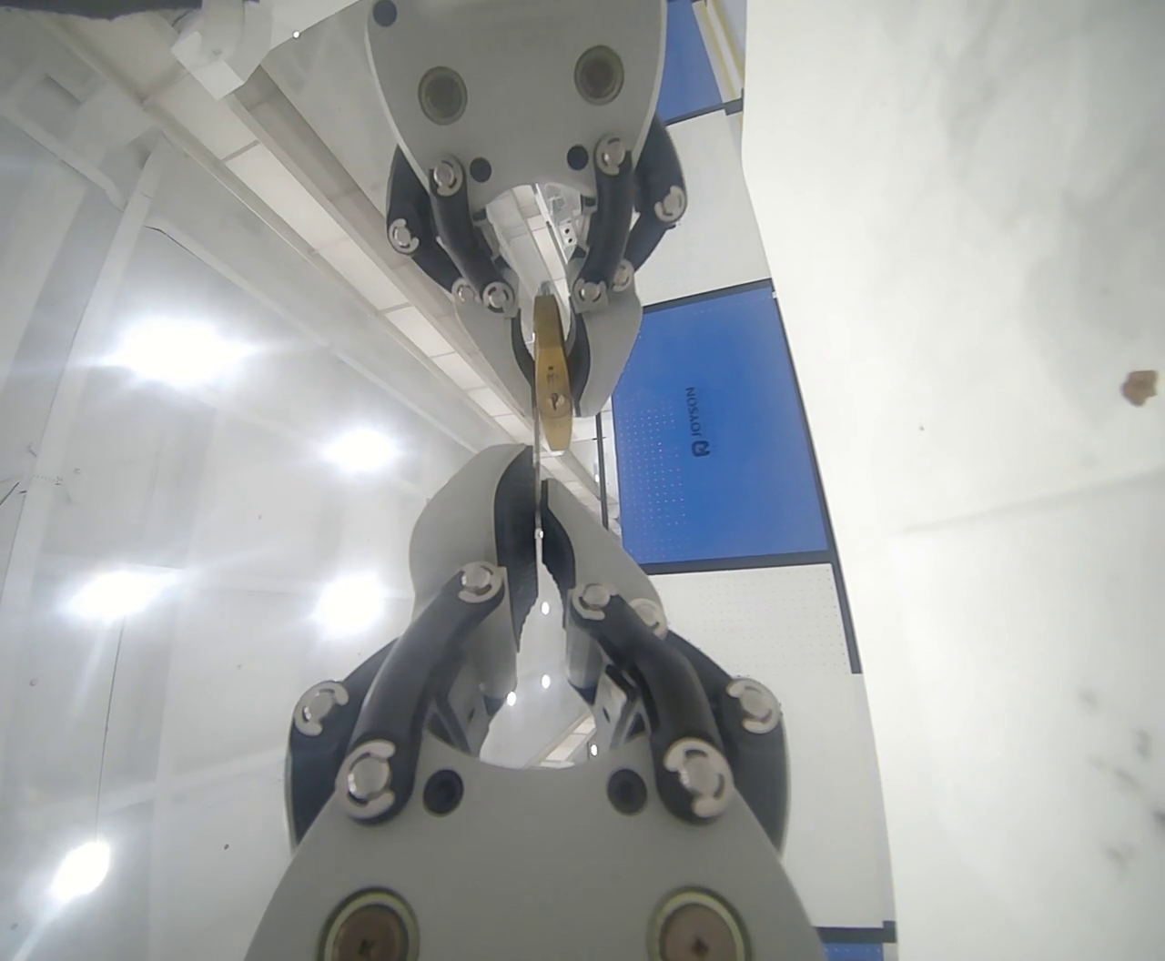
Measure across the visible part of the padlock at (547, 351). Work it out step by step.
Physical span ≈ 5.4 cm
Opposite edges: (540, 294), (560, 452)
Apparent span = √((560 - 540)² + (452 - 294)²) = 159 px
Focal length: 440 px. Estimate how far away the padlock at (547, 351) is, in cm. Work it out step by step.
Distance = focal length × physical span / apparent span = 440 × 5.4 / 159 = 14.9 cm
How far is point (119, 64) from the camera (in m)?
2.888
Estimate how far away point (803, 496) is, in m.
2.006
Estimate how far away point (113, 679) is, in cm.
323.9
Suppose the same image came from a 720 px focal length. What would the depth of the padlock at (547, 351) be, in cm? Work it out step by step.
Distance = focal length × physical span / apparent span = 720 × 5.4 / 159 = 24.5 cm
